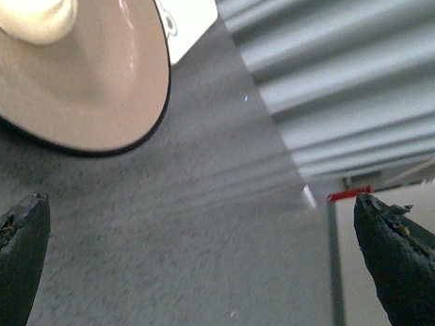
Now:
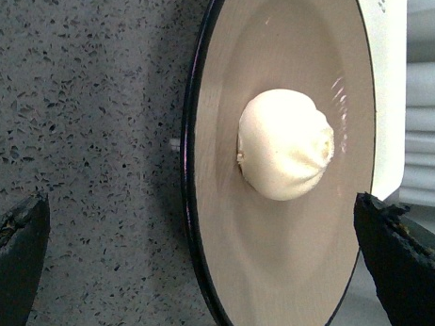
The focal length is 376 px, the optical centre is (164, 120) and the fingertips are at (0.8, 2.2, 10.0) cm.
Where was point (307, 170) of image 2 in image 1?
out of view
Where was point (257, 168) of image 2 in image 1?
[10, 19]
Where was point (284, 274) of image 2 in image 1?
[103, 100]
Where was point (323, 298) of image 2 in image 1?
[148, 106]
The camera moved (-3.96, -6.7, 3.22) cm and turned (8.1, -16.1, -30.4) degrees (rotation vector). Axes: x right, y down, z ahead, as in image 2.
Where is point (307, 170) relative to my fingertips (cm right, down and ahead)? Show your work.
In image 1: out of view, so can't triangulate
Depth by eye ≈ 17.9 cm
Right of the camera = (x − centre x) × depth / focal length = (307 − 164) × 17.9 / 376 = 6.8 cm
Down from the camera = (y − centre y) × depth / focal length = (170 − 120) × 17.9 / 376 = 2.4 cm
Offset = (right, down, depth) − fingertips = (6.8, 2.4, 17.9) − (0.8, 2.2, 10.0) = (6.0, 0.2, 7.9) cm
Would closing now pinch that exact spot? no
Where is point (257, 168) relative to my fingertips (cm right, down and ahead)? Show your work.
In image 1: (10, 19)
Lens distortion: small
Without the rotation = (10, 19) rotated by (-8.1, 16.1, 30.4) degrees = (174, 44)
Disparity in y = 44 − 168 = -124 px
Pixels from centre = 44 − 120 = -76 px
Depth = (focal length × move down − pixels from centre × move ahead) / disparity = (376 × (-6.7) − (-76) × 3.22) / (-124) = (-2519.2 − (-244.72)) / (-124) = -2274.48 / (-124) = 18.3 cm
Right of the camera = (x − centre x) × depth / focal length = (257 − 164) × 18.3 / 376 = 4.5 cm
Down from the camera = (y − centre y) × depth / focal length = (168 − 120) × 18.3 / 376 = 2.3 cm
Offset = (right, down, depth) − fingertips = (4.5, 2.3, 18.3) − (0.8, 2.2, 10.0) = (3.7, 0.1, 8.3) cm
Would closing now pinch that exact spot? no
